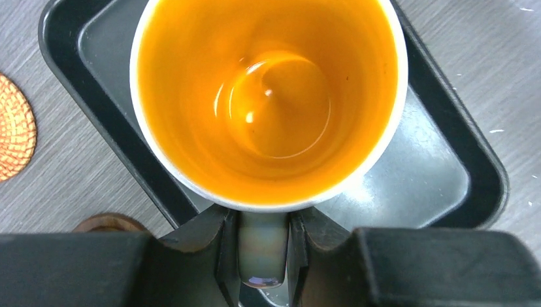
(1) Who's closer to the camera, the point at (532,127) or the point at (250,261)?
Solution: point at (250,261)
(2) Check whether the distance from the camera to the point at (332,59) is below 0.3 m.
Solution: Yes
(3) What's the depth to the point at (271,295)? [m] Digits only.
Solution: 0.260
(4) Distance of the point at (78,133) from camera < 0.4 m?
Solution: Yes
(5) If I'm looking through this camera, how far away is the point at (35,220)? [m] Digits only.
Solution: 0.263
